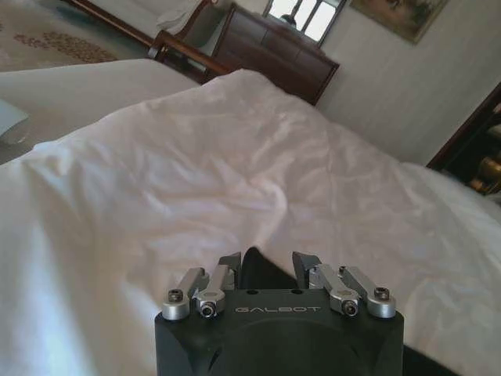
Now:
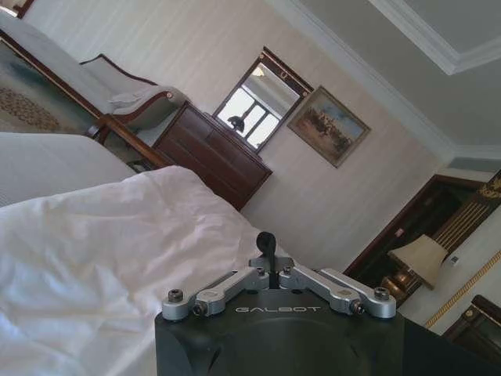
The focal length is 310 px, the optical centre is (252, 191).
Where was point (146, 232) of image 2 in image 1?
[240, 128]
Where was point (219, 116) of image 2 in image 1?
[270, 12]
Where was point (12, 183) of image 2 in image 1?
[105, 107]
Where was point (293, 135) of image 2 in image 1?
[358, 15]
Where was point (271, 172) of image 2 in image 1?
[337, 66]
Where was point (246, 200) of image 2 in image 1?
[315, 102]
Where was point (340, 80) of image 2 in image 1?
out of view
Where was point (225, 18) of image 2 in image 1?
out of view
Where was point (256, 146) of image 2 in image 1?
[316, 38]
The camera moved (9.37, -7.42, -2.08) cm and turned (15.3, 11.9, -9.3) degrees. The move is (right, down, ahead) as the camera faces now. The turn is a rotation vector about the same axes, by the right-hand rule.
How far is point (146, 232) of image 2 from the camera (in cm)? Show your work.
Same point in image 1: (240, 128)
Lens distortion: small
Without the rotation = (240, 128) rotated by (-15.3, -11.9, 9.3) degrees = (179, 205)
Disparity in x = 179 − 146 = 33 px
Pixels from centre = 179 − 252 = -73 px
Depth = (focal length × move right − pixels from centre × move ahead) / disparity = (310 × 9.37 − (-73) × (-2.08)) / 33 = (2904.7 − 151.84) / 33 = 2752.86 / 33 = 83.4 cm
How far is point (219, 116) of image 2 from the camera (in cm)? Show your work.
Same point in image 1: (270, 12)
Lens distortion: small
Without the rotation = (270, 12) rotated by (-15.3, -11.9, 9.3) degrees = (226, 109)
Disparity in x = 226 − 219 = 7 px, too small to triangulate
Estimated depth ≈ 354.6 cm
